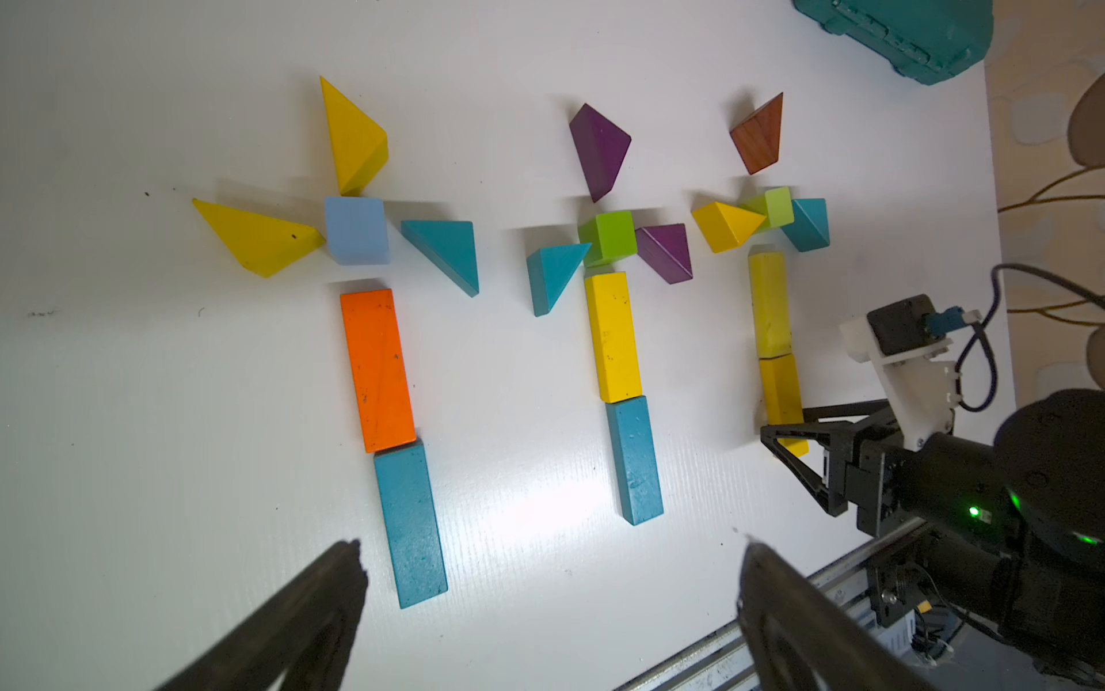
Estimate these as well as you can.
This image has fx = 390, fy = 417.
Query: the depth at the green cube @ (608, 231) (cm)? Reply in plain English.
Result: The camera is 27.0 centimeters from the green cube @ (608, 231).
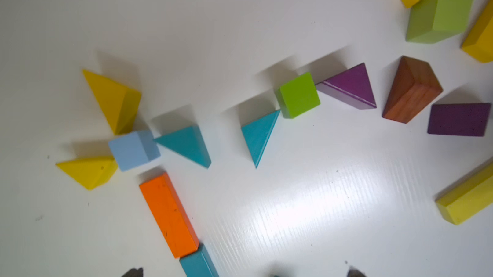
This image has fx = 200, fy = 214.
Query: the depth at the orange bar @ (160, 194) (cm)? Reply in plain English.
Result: The camera is 21.7 centimeters from the orange bar @ (160, 194).
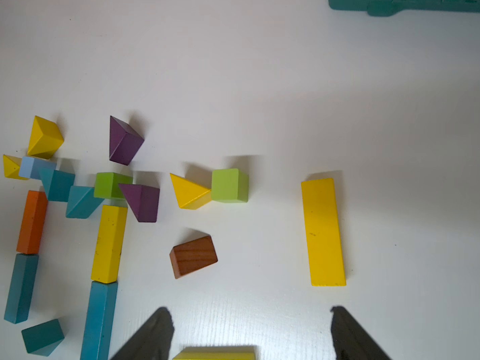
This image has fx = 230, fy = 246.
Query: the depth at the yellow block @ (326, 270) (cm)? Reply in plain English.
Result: The camera is 20.4 centimeters from the yellow block @ (326, 270).
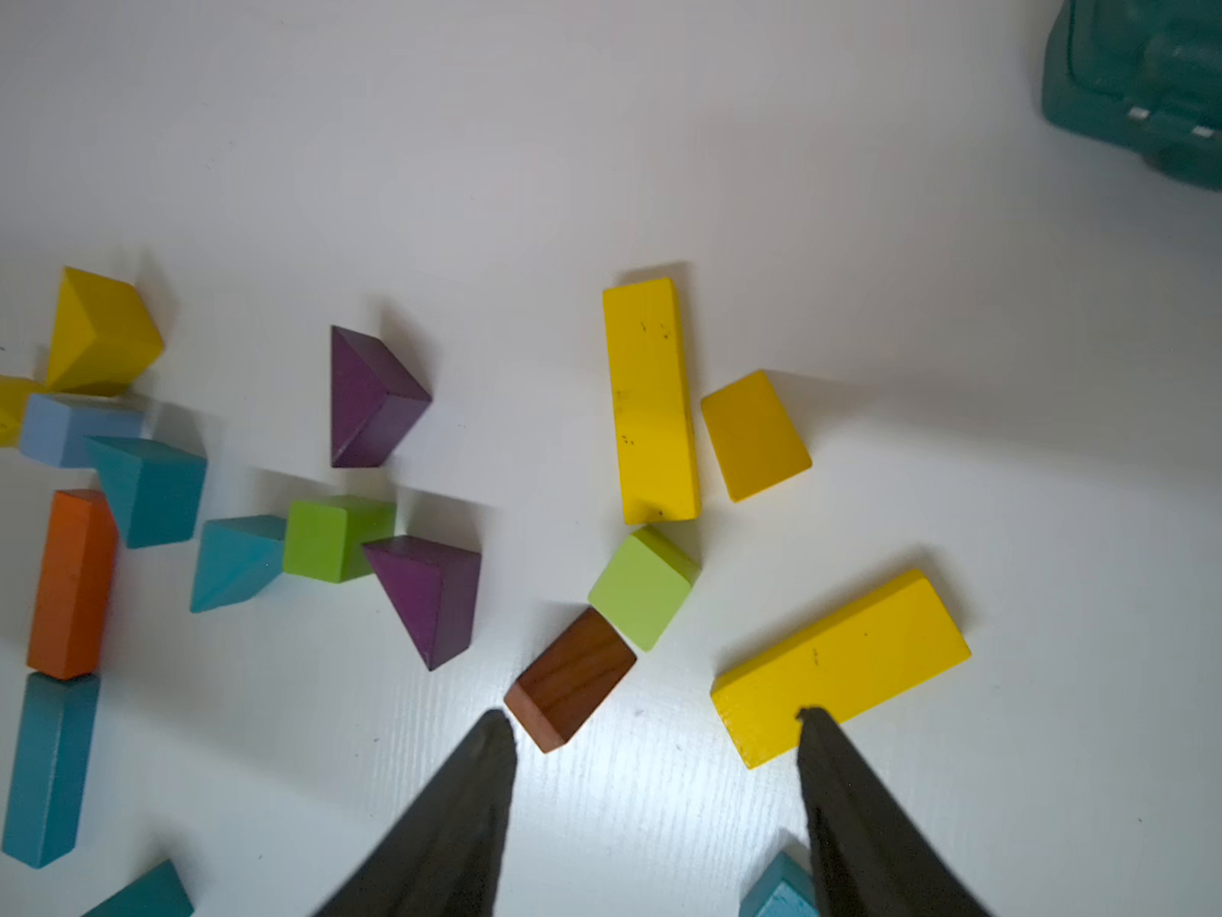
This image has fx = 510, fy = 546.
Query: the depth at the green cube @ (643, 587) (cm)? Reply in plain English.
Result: The camera is 19.1 centimeters from the green cube @ (643, 587).
